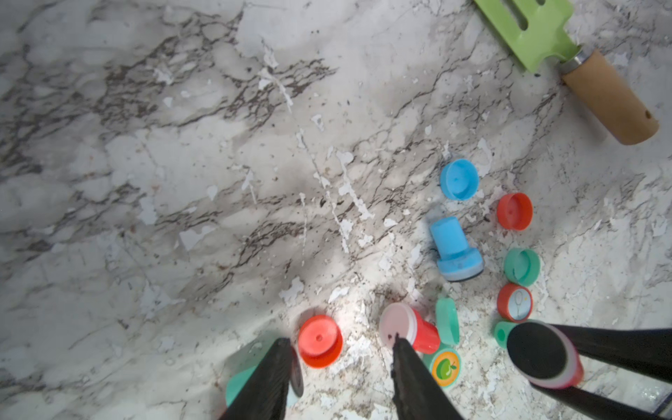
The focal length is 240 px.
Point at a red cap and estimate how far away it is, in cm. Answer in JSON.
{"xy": [514, 207], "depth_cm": 18.0}
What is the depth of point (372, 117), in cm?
15.1
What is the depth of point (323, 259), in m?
0.14
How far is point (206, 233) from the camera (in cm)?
12.7
